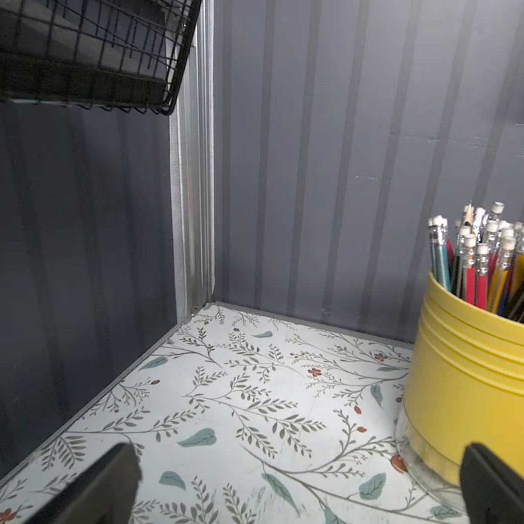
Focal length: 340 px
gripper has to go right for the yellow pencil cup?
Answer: Yes
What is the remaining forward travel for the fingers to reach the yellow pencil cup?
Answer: About 94 mm
